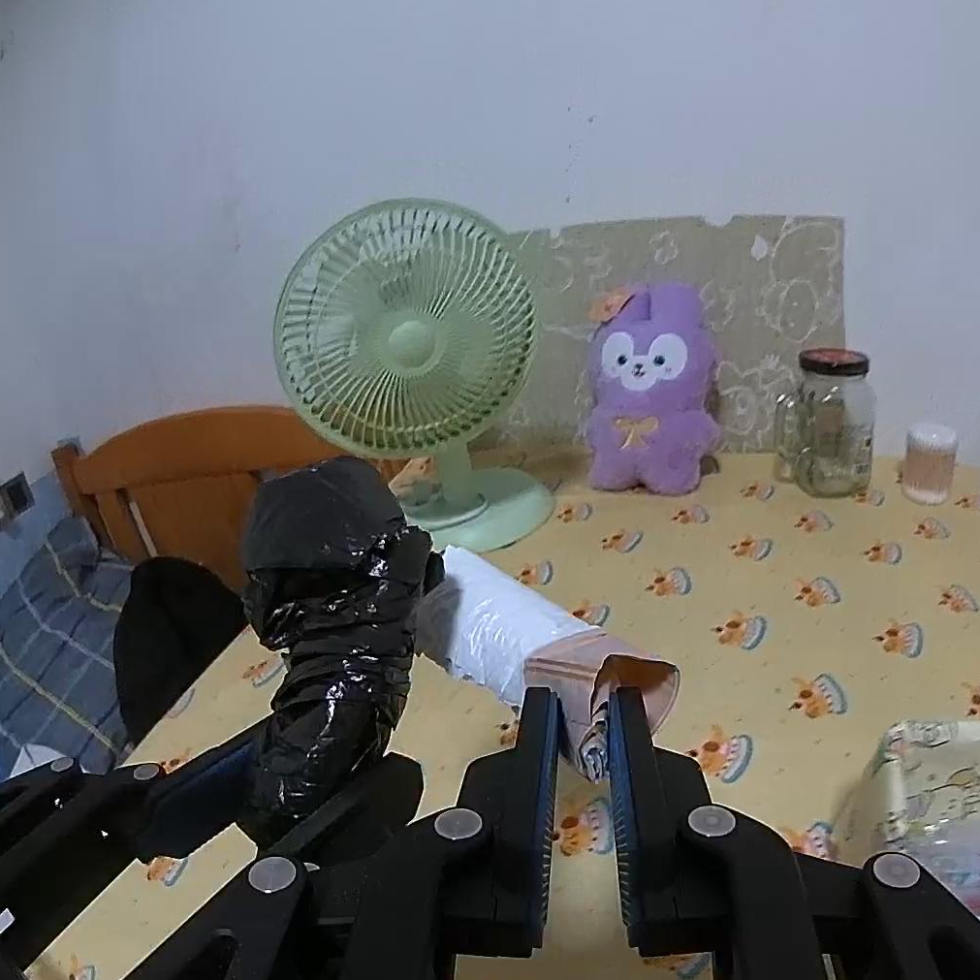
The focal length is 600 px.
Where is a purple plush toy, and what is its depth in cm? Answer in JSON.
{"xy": [650, 359], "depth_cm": 57.8}
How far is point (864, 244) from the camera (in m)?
0.531
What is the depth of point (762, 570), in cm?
47.4
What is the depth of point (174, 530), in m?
0.960
